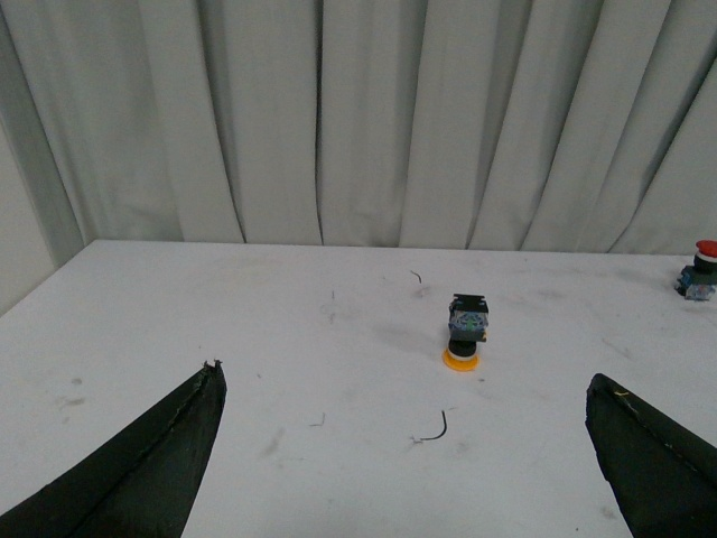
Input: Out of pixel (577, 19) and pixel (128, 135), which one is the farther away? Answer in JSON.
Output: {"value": "pixel (128, 135)"}
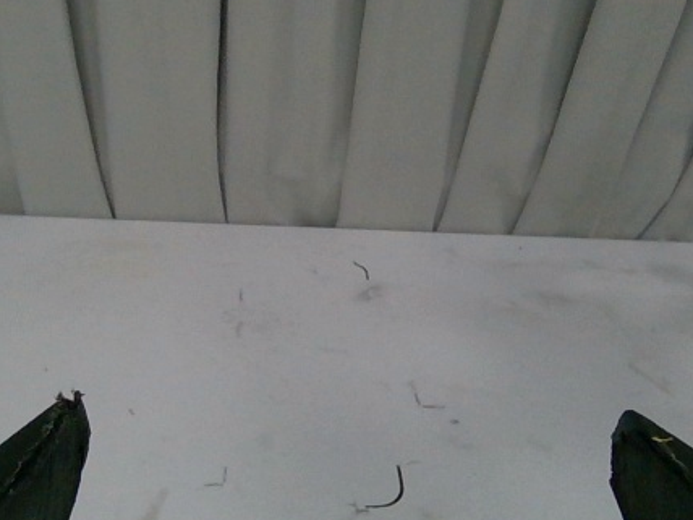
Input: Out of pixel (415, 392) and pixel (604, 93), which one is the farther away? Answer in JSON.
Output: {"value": "pixel (604, 93)"}
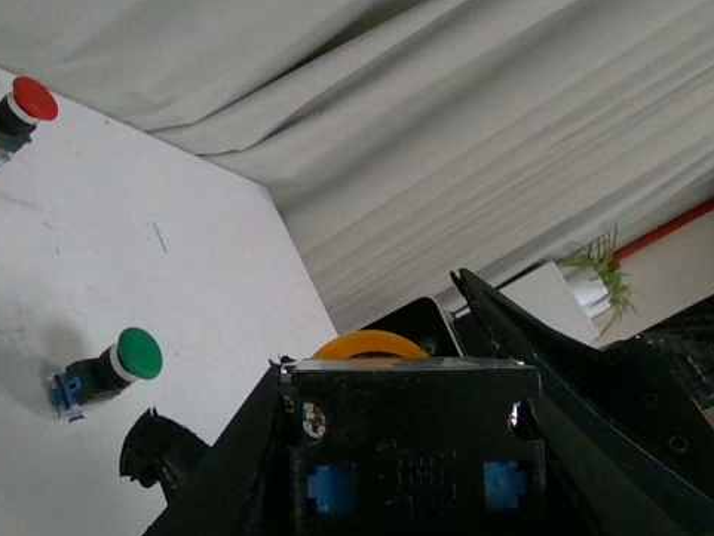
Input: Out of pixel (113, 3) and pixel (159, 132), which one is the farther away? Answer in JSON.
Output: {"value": "pixel (159, 132)"}
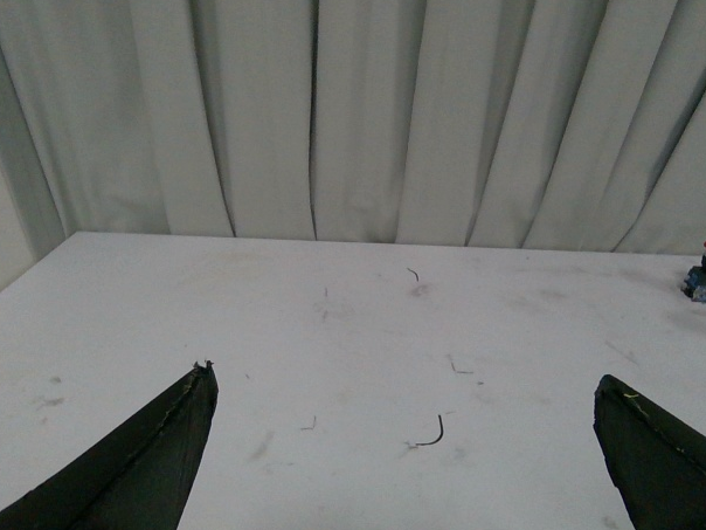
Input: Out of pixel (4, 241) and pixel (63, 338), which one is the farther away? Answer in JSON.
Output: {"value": "pixel (4, 241)"}
